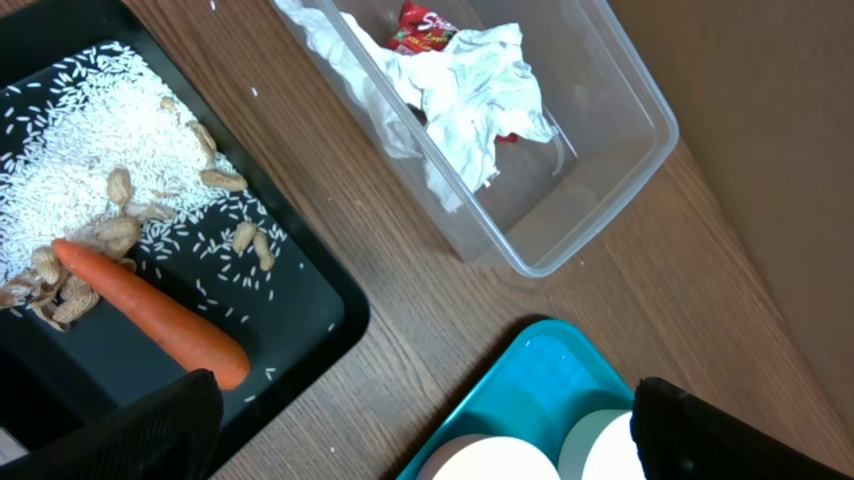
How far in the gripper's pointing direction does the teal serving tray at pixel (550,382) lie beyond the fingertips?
Still 22.1 centimeters.

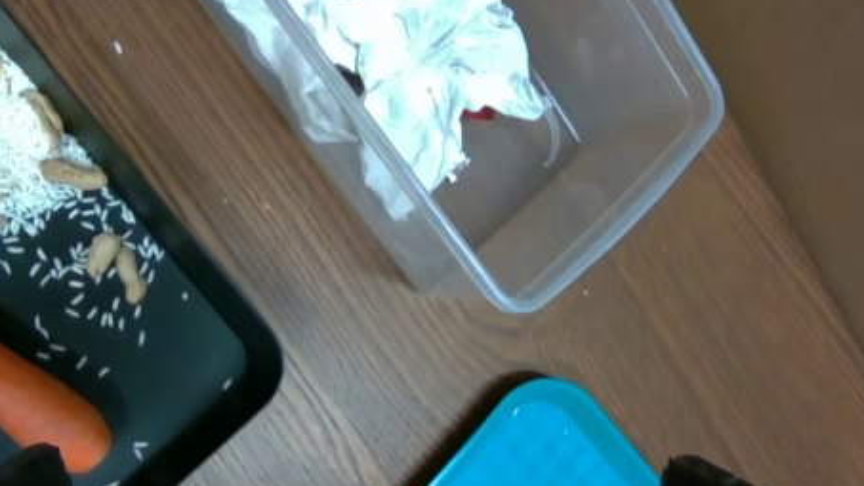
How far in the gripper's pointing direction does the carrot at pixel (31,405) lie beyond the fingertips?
Still 13.9 centimeters.

